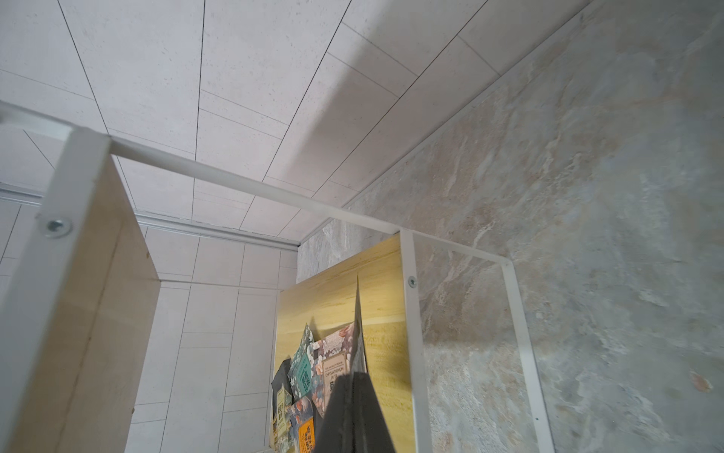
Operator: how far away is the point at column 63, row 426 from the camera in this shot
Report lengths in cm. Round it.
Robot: Around 10cm.
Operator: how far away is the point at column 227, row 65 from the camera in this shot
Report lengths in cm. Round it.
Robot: Around 32cm.
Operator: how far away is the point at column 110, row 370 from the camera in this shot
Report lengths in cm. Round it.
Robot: Around 16cm.
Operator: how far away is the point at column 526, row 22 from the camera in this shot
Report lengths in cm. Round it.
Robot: Around 28cm.
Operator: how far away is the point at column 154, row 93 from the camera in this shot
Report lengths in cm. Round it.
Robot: Around 36cm.
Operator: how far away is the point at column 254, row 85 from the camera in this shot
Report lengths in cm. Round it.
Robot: Around 35cm.
